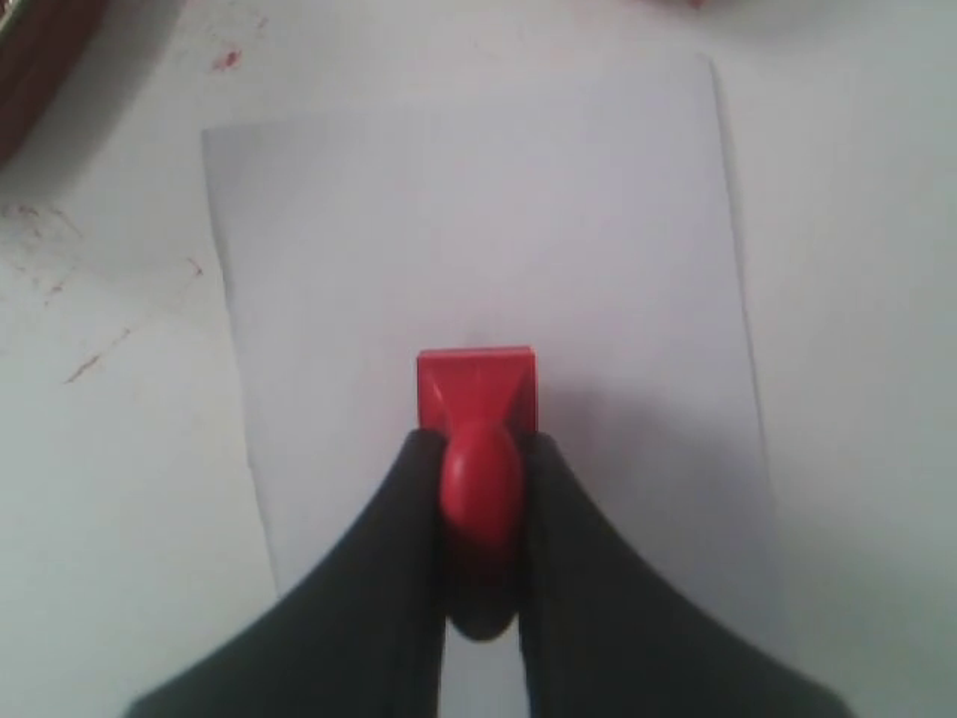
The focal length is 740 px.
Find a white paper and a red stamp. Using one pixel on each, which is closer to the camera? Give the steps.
White paper: at (495, 238), depth ≈ 16.0 cm
Red stamp: at (476, 392), depth ≈ 11.5 cm
Depths: 11.5 < 16.0
Closer to the camera: red stamp
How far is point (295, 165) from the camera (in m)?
0.161
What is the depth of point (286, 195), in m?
0.161
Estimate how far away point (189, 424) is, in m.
0.161
